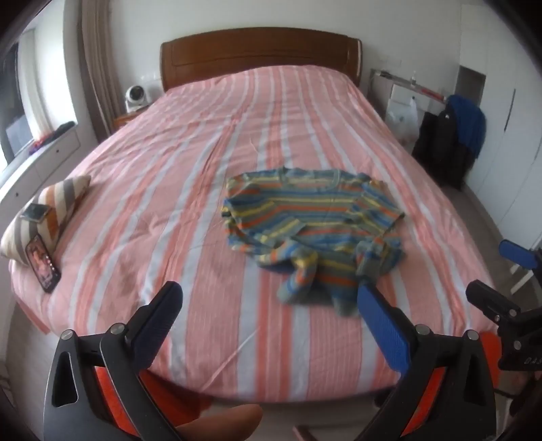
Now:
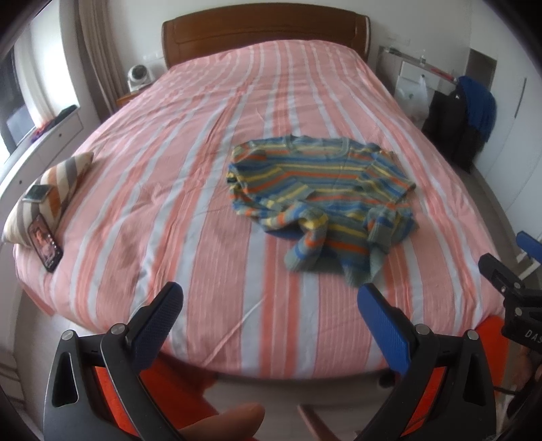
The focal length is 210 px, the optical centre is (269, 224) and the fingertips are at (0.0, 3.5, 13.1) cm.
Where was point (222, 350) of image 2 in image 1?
[219, 376]
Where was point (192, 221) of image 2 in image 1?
[189, 254]
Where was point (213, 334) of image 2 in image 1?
[211, 361]
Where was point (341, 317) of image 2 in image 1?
[332, 345]
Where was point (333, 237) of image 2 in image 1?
[323, 272]
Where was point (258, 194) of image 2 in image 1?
[252, 229]
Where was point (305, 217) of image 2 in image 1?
[296, 256]
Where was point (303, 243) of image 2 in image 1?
[294, 279]
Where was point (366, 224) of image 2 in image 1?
[355, 257]
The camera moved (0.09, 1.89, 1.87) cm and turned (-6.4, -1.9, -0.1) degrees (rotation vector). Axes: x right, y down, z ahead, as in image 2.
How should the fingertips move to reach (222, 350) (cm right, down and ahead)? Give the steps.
Same point in image 1: (219, 376)
Lens distortion: too large to triangulate
Estimated depth ≈ 24.5 cm
Right of the camera ≈ -6.3 cm
Down from the camera ≈ 17.2 cm
Offset = (right, down, depth) - fingertips = (-6.3, 17.2, 24.5) - (0.0, 3.5, 13.1) = (-6.3, 13.7, 11.4) cm
Between the fingers? no
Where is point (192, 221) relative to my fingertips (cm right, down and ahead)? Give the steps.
Same point in image 1: (189, 254)
Lens distortion: small
Without the rotation = (189, 254) rotated by (6.4, 1.9, 0.1) degrees = (198, 230)
Shift in y = 230 - 221 = 9 px, too small to triangulate
Estimated depth ≈ 35.3 cm
Right of the camera ≈ -13.5 cm
Down from the camera ≈ -0.6 cm
Offset = (right, down, depth) - fingertips = (-13.5, -0.6, 35.3) - (0.0, 3.5, 13.1) = (-13.5, -4.1, 22.2) cm
Between the fingers? no
